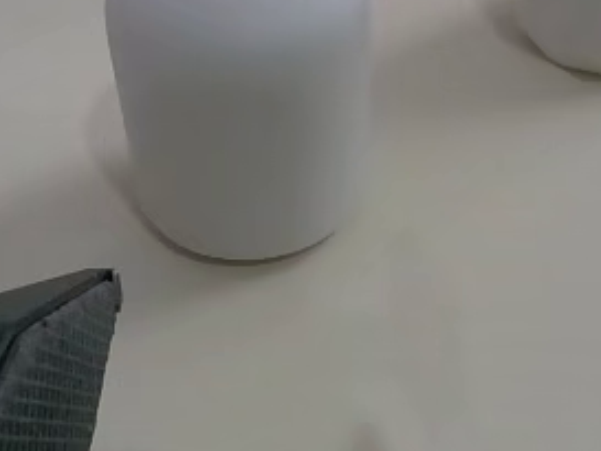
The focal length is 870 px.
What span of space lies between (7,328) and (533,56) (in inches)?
11.45

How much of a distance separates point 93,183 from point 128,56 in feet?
0.236

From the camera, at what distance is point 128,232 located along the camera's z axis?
0.887 feet

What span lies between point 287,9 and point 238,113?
28 millimetres

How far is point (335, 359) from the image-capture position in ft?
0.768

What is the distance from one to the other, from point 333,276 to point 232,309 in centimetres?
3.1

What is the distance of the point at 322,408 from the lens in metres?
0.223

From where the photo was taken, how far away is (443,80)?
0.324 meters

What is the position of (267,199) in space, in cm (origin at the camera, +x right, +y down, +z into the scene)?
(-0.9, -0.7, 23.4)

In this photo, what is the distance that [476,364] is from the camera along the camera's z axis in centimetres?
23.1

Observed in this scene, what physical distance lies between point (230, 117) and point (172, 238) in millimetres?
56

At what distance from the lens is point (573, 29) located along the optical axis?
313 millimetres

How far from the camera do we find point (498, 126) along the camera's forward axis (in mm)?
305

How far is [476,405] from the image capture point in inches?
8.70

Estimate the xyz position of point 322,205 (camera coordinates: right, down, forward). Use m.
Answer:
(0.006, -0.005, 0.244)

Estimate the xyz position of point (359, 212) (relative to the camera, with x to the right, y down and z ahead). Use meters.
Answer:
(0.019, -0.004, 0.271)

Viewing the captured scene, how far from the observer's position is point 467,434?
0.215 meters
